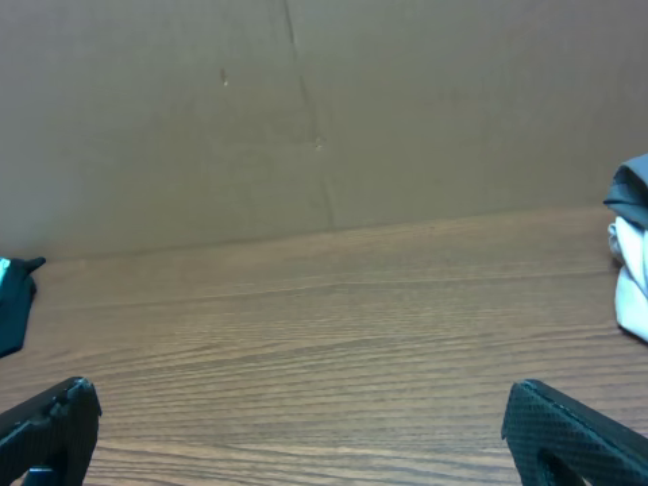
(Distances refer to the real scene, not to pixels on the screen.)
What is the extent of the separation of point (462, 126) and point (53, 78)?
22.00 inches

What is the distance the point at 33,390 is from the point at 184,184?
1.095 ft

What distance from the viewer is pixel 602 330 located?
0.37 m

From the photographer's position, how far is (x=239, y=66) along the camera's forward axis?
1.811 feet

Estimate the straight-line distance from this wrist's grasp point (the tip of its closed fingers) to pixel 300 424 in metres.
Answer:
0.26

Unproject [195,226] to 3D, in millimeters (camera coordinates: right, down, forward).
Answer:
(-203, -26, 680)

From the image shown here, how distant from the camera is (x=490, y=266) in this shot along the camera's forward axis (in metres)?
0.49

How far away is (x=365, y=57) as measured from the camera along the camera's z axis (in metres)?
0.53

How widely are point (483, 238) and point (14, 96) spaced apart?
0.68m

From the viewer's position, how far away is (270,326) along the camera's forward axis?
0.46 metres

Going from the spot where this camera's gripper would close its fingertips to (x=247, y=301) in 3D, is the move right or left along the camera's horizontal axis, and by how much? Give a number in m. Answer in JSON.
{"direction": "left", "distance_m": 0.085}

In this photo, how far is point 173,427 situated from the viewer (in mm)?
353

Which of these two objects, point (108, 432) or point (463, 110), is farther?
point (463, 110)

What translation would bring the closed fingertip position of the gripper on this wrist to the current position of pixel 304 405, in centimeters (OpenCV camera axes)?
(-1.1, 9.6, 25.6)

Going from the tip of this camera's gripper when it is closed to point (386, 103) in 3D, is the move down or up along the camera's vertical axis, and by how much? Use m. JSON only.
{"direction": "up", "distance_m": 0.209}

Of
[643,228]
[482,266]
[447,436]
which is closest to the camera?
[447,436]

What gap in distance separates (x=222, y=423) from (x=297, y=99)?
398mm

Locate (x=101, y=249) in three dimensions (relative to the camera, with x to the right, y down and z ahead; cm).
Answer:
(-38.1, 1.1, 73.0)

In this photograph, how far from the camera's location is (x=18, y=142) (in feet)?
2.13

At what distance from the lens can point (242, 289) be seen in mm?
545

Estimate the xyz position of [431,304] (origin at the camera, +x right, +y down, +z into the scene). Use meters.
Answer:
(0.107, 0.061, 0.444)

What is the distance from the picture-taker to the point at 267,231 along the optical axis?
2.186ft

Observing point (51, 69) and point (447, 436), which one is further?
point (51, 69)

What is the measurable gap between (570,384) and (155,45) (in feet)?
1.90

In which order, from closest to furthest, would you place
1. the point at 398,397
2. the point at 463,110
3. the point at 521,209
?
the point at 398,397 → the point at 463,110 → the point at 521,209

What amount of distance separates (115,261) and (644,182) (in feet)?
2.31
